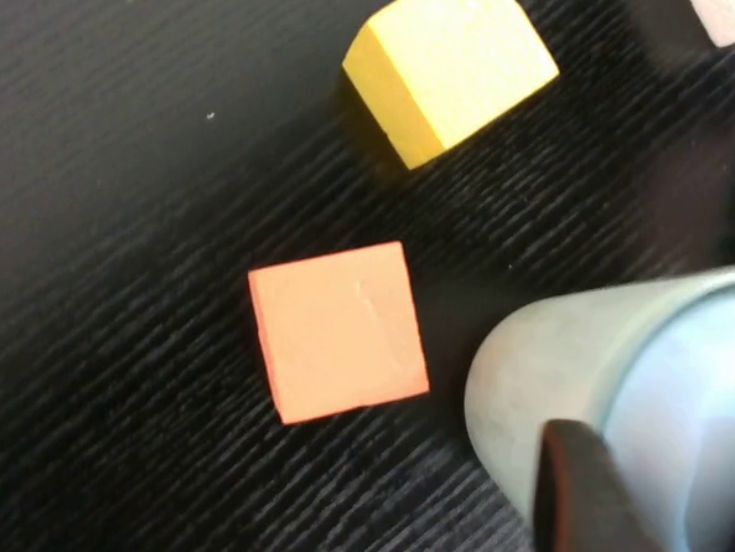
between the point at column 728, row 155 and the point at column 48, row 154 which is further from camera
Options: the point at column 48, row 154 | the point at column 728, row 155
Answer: the point at column 728, row 155
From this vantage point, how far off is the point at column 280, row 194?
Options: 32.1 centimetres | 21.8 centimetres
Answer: 21.8 centimetres
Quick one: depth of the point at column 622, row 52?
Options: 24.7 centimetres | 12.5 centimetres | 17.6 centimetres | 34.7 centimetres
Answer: 24.7 centimetres
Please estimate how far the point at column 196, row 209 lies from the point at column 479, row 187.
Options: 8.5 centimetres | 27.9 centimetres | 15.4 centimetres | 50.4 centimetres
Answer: 8.5 centimetres
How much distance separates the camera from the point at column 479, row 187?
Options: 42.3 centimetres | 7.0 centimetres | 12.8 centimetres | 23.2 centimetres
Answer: 23.2 centimetres
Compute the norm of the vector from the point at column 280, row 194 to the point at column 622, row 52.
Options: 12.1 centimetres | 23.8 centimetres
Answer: 12.1 centimetres
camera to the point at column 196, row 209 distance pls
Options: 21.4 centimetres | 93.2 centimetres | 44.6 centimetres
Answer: 21.4 centimetres
